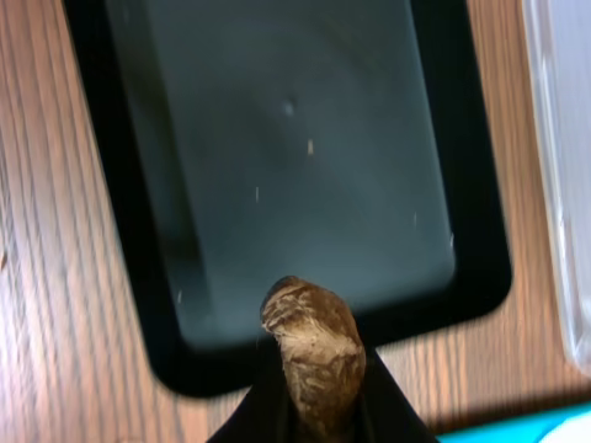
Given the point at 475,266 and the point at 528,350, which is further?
the point at 528,350

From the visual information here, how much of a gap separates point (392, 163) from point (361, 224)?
0.041m

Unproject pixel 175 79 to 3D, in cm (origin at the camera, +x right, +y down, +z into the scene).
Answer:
(-6.3, -7.5, 21.7)

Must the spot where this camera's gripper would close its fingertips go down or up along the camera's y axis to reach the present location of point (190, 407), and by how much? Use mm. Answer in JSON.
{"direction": "down", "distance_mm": 67}

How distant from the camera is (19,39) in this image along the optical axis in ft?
0.672

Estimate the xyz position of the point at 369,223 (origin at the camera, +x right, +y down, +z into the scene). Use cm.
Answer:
(4.4, 0.1, 23.4)

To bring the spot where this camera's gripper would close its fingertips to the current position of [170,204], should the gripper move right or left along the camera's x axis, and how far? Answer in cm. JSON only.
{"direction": "left", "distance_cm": 7.2}

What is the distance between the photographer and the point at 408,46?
0.237 m

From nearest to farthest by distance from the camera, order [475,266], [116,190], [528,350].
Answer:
1. [116,190]
2. [475,266]
3. [528,350]

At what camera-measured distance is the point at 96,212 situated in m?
0.212

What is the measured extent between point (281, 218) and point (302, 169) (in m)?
0.030

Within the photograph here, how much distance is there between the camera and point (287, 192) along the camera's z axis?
0.743 feet

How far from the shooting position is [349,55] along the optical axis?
231mm

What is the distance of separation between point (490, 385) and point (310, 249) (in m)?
0.151

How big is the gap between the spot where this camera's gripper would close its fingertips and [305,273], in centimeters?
13.4

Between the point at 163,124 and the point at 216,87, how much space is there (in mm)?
34

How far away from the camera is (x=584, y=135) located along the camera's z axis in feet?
0.805

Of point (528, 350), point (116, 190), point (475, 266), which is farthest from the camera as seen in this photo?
point (528, 350)

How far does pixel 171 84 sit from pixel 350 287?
149 millimetres

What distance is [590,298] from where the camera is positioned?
0.822ft

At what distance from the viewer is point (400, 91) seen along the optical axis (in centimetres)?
23.6

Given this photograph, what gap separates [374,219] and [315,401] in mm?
171

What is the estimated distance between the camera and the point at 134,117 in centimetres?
21.4

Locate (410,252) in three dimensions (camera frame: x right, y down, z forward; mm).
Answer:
(70, 19, 239)

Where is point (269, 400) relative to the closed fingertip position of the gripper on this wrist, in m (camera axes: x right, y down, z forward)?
(-0.011, -0.005, -0.029)

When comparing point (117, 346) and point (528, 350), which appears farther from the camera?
point (528, 350)

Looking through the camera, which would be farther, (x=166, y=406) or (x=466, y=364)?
(x=466, y=364)
